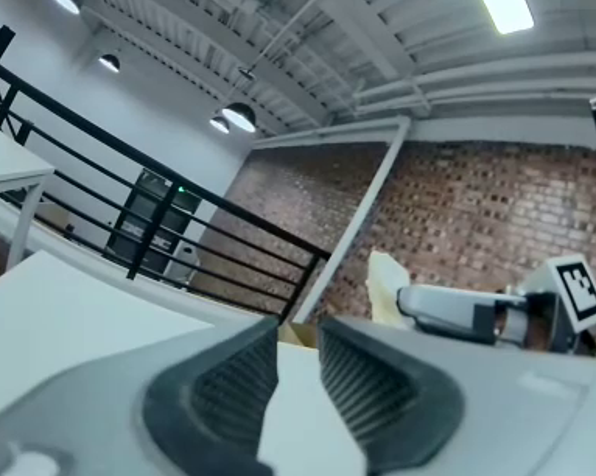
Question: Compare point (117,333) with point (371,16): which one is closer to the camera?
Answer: Point (117,333)

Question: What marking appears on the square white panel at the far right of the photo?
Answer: A black-and-white, blocky square marker

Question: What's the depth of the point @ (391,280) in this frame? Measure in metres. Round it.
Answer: 0.2 m

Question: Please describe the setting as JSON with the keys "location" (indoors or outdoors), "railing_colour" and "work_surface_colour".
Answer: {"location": "indoors", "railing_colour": "black", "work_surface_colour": "white"}

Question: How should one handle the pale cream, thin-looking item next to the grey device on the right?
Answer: Grasp it gently so that it is not crushed or torn.

